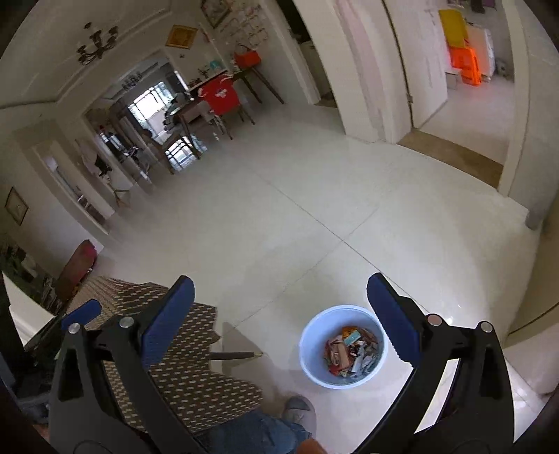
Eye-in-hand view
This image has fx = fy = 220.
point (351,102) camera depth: 135 centimeters
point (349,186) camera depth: 130 centimeters
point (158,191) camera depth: 274 centimeters
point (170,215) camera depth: 205 centimeters
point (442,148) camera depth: 115 centimeters
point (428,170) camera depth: 110 centimeters
